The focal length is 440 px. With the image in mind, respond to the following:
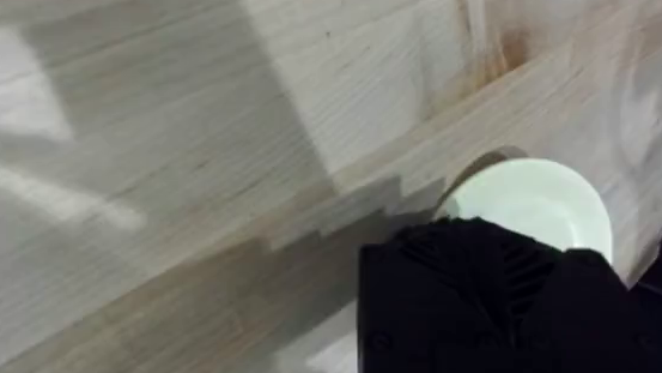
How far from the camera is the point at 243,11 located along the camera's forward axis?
0.390ft

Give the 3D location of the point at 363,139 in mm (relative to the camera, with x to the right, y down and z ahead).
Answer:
(12, -17, 161)

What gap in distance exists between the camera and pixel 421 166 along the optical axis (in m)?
0.19

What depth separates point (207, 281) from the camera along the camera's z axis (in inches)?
5.56

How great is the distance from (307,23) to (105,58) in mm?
56

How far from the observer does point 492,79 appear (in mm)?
197

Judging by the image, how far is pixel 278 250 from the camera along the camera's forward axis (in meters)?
0.15

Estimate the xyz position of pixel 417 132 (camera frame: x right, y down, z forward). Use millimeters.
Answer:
(35, -22, 178)

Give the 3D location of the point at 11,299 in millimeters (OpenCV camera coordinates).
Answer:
(-78, 28, 109)

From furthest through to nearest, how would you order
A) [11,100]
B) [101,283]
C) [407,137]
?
[407,137] > [101,283] > [11,100]

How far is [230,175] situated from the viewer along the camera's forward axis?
13.3cm

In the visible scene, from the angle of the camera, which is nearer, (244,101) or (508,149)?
(244,101)

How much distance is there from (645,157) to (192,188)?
39.6 centimetres

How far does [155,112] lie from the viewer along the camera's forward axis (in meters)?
0.11

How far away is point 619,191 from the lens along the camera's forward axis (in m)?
0.36

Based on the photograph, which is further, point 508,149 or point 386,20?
point 508,149

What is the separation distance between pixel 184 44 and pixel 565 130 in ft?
0.75

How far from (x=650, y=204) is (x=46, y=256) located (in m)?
0.51

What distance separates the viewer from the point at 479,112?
0.20 m

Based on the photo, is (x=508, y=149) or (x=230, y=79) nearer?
(x=230, y=79)

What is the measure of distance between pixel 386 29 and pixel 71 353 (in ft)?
0.45

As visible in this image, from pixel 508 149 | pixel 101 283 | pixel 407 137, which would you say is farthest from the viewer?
pixel 508 149

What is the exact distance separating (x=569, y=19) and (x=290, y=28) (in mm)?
164
